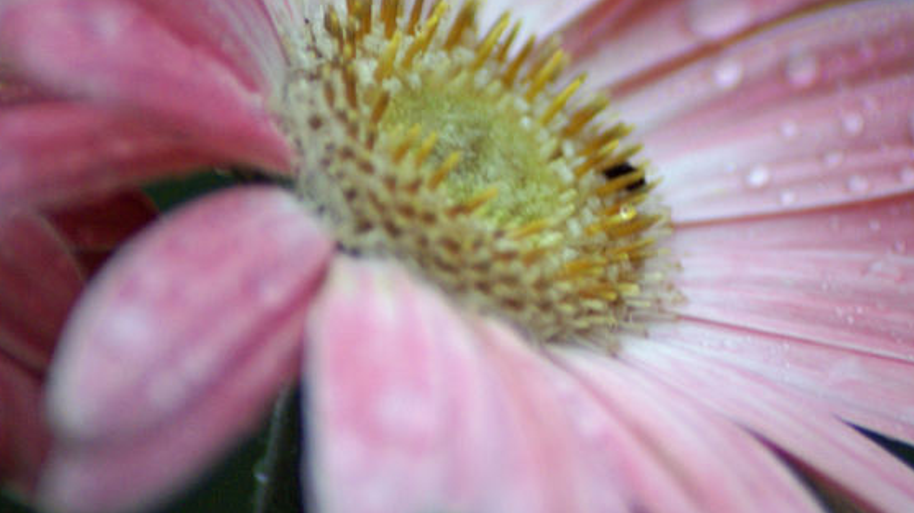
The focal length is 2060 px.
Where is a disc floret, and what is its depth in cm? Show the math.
Position in the image: (471, 163)
Endpoints: (307, 28), (655, 307)
Size in the image = sqrt((655 - 307)**2 + (307 - 28)**2) = 446 px
Actual size ~ 2.5 cm
Depth = focal length * actual size / size in the image = 2060 * 2.5 / 446 = 11.5 cm
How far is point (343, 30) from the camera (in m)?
0.112
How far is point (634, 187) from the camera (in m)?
0.122
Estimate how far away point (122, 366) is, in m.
0.075
